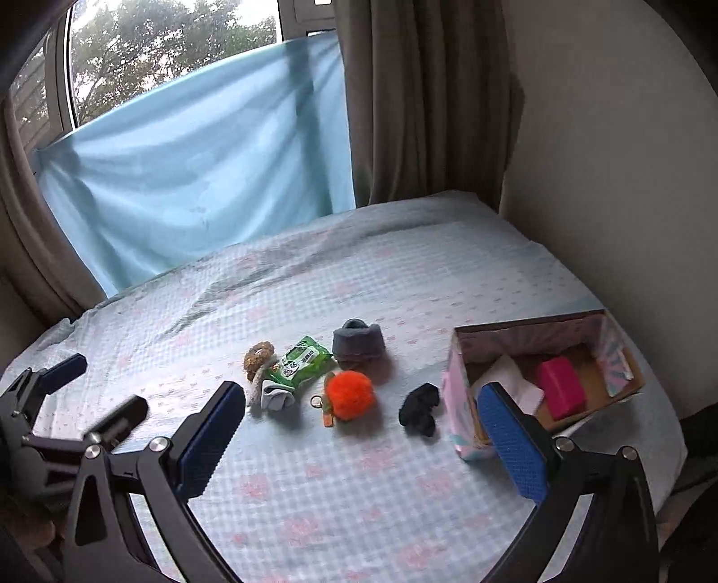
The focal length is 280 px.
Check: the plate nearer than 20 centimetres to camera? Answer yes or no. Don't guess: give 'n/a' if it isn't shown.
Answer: n/a
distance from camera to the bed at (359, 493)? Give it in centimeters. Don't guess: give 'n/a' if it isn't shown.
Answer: 31.1
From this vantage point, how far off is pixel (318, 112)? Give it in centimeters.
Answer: 74.9
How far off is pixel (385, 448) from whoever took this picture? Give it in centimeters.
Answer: 35.6
